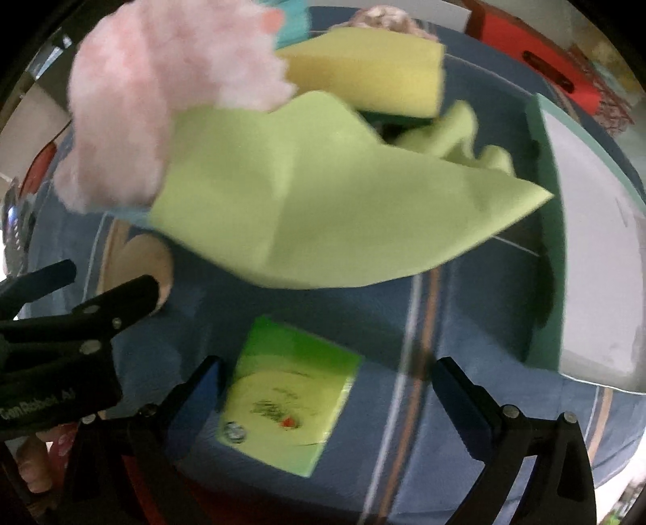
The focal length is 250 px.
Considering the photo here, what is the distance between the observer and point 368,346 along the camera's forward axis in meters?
0.114

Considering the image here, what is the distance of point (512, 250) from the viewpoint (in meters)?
0.118

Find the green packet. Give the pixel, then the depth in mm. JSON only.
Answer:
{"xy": [289, 398], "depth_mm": 106}

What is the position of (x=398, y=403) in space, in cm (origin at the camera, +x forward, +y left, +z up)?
(10.9, -3.5, -5.8)

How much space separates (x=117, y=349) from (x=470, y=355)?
21.0 centimetres

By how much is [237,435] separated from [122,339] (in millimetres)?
95

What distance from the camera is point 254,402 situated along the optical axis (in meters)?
0.106

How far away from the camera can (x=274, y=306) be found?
116 millimetres

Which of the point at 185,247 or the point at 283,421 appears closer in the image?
the point at 283,421

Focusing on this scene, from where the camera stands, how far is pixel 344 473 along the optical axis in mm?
103

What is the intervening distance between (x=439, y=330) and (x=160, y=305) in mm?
150

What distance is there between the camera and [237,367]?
0.361 feet

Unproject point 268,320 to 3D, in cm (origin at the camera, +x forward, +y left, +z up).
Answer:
(11.4, 2.8, -1.7)

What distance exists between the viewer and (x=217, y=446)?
106mm

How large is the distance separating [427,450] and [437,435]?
0.010 meters

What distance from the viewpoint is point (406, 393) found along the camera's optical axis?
109mm

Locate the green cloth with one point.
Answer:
(323, 202)
